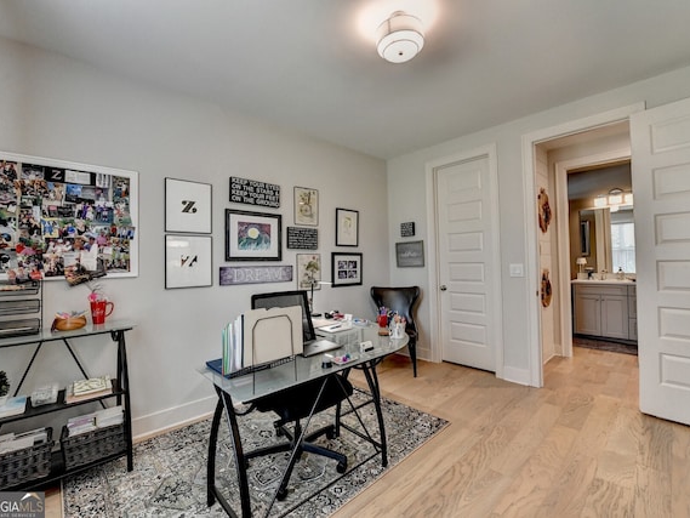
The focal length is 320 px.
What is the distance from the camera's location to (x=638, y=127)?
7.49ft

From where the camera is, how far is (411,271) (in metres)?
3.88

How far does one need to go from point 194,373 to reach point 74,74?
2.14 metres

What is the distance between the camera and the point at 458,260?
3514 millimetres

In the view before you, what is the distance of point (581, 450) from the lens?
6.33ft

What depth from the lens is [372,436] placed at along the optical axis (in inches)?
85.3

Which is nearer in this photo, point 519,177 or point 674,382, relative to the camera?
point 674,382

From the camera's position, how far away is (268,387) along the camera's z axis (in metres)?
1.33

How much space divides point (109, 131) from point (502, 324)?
356cm

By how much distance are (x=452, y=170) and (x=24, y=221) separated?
3.53 metres

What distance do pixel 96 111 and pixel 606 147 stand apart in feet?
14.7

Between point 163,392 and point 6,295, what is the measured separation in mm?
1088

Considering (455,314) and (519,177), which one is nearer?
(519,177)

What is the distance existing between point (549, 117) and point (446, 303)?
2.06 meters

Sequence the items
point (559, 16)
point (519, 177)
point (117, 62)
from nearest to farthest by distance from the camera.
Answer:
1. point (559, 16)
2. point (117, 62)
3. point (519, 177)

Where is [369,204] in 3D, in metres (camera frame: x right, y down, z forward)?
(0.30, -0.66, 3.88)

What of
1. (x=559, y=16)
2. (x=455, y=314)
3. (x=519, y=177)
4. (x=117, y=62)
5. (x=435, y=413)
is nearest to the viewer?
(x=559, y=16)

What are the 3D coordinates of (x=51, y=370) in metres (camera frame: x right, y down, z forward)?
(-1.73, 0.66, 1.97)

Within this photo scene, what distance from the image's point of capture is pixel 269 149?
2.96 metres

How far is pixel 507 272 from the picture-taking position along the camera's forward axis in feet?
10.1

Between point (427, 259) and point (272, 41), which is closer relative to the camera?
point (272, 41)

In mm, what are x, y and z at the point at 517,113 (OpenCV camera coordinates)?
(1539, -1295, 2823)

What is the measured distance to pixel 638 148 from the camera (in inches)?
89.6
